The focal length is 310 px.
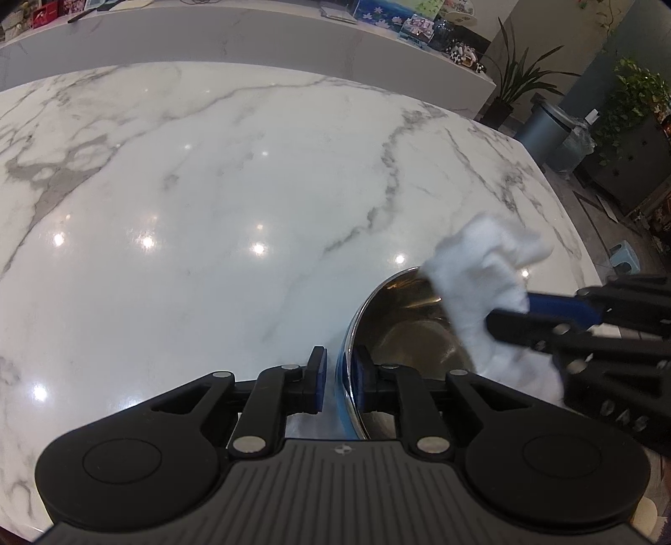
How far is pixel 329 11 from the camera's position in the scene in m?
0.999

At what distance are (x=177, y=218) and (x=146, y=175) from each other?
0.063 meters

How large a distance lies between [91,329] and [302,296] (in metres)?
0.152

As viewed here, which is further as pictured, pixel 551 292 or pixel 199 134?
pixel 551 292

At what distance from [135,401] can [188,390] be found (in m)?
0.106

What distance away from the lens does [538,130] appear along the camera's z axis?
4.416ft

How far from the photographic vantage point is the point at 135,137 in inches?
9.45

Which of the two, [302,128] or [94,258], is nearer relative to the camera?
[94,258]

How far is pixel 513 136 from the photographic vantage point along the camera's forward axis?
162.1 centimetres

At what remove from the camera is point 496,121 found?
1459 mm

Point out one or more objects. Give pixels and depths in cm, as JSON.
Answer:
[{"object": "cloth", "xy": [482, 268], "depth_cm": 14.5}, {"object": "grey bin", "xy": [545, 134], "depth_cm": 132.8}]

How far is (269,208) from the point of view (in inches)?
9.70

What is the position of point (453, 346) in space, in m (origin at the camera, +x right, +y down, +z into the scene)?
(0.070, 0.042, 0.183)

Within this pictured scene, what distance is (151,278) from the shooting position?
18.6 centimetres

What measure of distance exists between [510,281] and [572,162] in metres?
2.212

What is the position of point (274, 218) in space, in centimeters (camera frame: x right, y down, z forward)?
(-5.3, -4.8, 24.3)

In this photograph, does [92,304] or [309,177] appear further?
[309,177]

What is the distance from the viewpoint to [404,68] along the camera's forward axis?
1.157m
